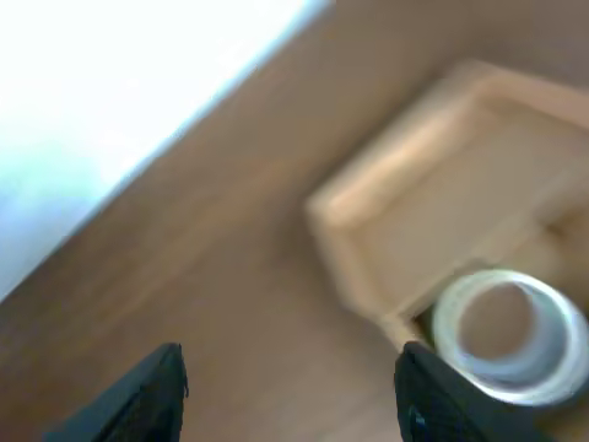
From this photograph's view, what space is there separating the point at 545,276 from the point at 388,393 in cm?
17.6

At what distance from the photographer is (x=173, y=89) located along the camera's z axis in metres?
0.452

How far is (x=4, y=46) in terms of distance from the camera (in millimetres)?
314

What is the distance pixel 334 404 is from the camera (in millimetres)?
395

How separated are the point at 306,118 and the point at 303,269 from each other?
0.164 metres

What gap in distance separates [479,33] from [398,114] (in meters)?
0.105

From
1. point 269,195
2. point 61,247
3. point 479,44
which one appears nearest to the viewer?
point 479,44

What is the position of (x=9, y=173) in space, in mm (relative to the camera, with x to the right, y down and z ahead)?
(-299, -50, 417)

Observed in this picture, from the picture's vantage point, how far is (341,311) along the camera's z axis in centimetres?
40.2

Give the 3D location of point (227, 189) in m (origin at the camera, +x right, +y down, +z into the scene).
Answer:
(-0.078, -0.036, 0.467)

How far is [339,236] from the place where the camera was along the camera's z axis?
15.07 inches

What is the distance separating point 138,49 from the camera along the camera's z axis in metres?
0.385

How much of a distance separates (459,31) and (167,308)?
43.9cm

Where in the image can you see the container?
(420,221)

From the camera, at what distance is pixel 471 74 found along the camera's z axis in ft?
1.233

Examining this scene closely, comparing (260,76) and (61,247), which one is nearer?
(260,76)

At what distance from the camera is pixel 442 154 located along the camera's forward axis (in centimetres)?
37.7

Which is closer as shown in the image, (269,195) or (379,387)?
(379,387)
